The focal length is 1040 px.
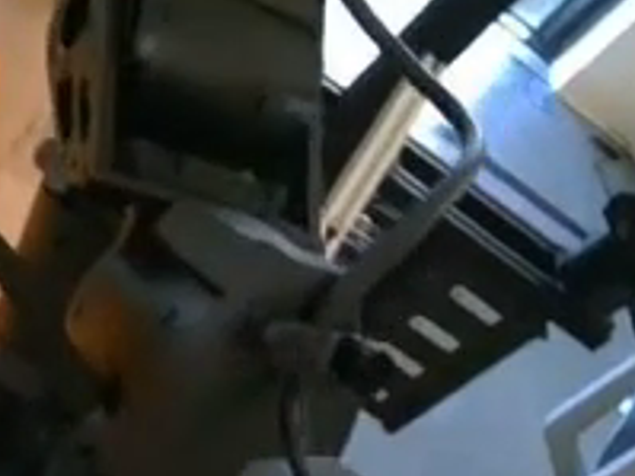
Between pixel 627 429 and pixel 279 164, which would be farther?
pixel 627 429

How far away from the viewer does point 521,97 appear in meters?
3.57

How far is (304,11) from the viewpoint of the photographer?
31.8 centimetres

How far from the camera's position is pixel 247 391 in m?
0.25

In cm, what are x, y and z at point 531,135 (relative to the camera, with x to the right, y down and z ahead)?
(65.9, -31.3, 342.5)

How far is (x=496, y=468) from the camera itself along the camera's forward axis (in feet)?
7.08

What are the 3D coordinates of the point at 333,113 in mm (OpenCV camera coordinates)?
(8, -88, 766)

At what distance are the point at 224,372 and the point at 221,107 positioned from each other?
0.287 feet

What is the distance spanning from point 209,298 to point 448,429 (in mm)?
1946

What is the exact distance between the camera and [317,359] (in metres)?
0.25

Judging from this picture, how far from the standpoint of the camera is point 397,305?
848mm

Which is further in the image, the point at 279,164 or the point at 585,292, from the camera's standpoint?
the point at 585,292

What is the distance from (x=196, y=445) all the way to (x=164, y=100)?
9.9 centimetres

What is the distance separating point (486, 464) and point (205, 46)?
1.96m

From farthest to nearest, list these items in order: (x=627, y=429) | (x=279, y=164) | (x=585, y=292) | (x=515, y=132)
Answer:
1. (x=515, y=132)
2. (x=627, y=429)
3. (x=585, y=292)
4. (x=279, y=164)

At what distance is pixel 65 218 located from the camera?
30.1 cm

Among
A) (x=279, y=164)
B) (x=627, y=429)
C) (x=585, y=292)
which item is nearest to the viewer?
(x=279, y=164)

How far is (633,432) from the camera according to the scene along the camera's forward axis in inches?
56.68

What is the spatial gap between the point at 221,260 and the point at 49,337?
77 mm

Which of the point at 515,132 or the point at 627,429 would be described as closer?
the point at 627,429

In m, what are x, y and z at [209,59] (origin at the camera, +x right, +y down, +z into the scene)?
(-0.031, -0.049, 0.293)

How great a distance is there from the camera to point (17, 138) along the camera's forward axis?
0.58m
